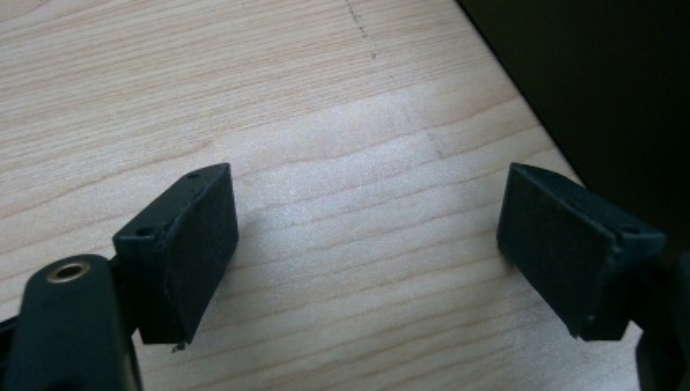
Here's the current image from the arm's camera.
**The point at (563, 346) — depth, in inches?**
That's 3.6 inches.

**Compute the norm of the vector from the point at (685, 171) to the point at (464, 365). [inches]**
It's about 2.7 inches.

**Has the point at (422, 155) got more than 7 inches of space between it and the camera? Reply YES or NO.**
NO

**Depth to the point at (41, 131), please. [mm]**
Around 116 millimetres.

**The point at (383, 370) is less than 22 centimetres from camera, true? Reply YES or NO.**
YES

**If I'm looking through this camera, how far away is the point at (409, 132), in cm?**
Its depth is about 11.7 centimetres.

